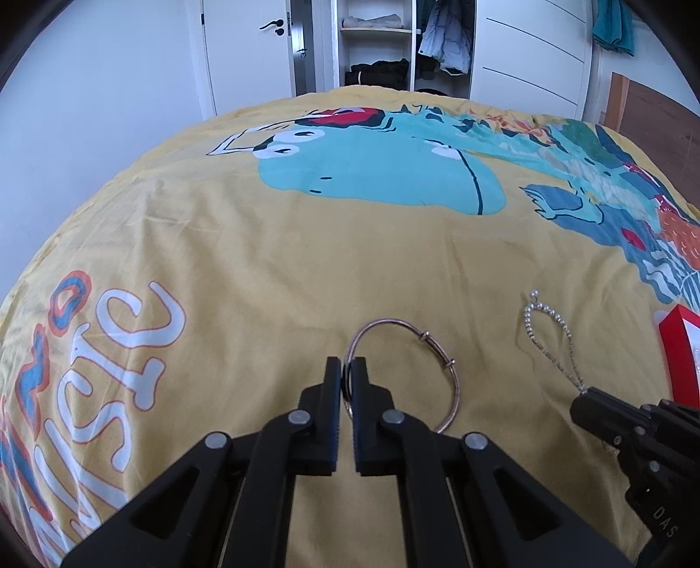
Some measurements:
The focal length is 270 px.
> Locate the bed with one point. Not visible? Then just say 'skip'.
x=271, y=271
> Which sits in front relative to the camera, the spot at x=181, y=379 or the spot at x=417, y=273?
The spot at x=181, y=379.
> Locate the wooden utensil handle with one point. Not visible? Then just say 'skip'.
skip
